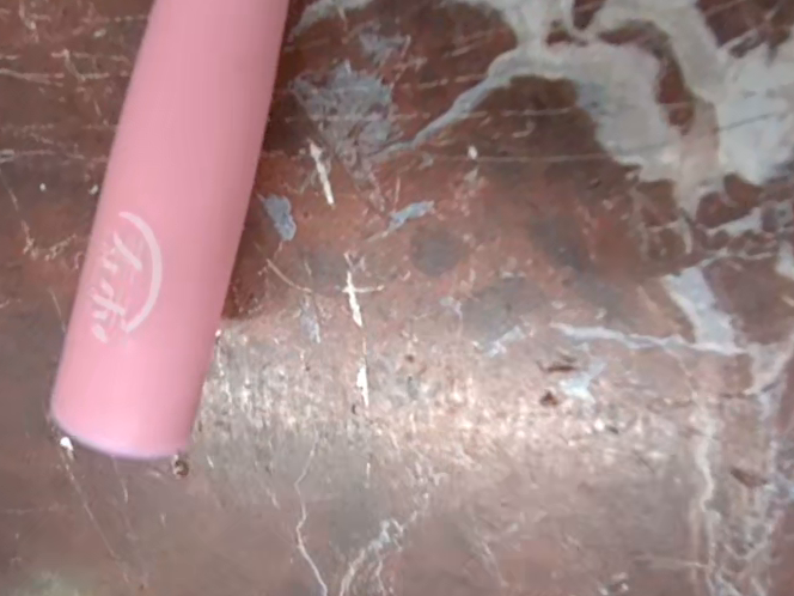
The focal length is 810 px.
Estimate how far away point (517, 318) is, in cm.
15.1
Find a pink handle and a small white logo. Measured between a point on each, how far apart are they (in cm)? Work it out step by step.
Pink handle: pixel (181, 172), depth ≈ 12.5 cm
Small white logo: pixel (126, 281), depth ≈ 12.8 cm
Gap in the image plane ≈ 1.8 cm
Depth gap = 12.8 - 12.5 = 0.3 cm
Straight-line distance = √(gap in the image plane² + depth gap²) = √(1.8² + 0.3²) = 1.8 cm
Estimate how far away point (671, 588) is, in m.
0.164
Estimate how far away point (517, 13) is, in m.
0.131
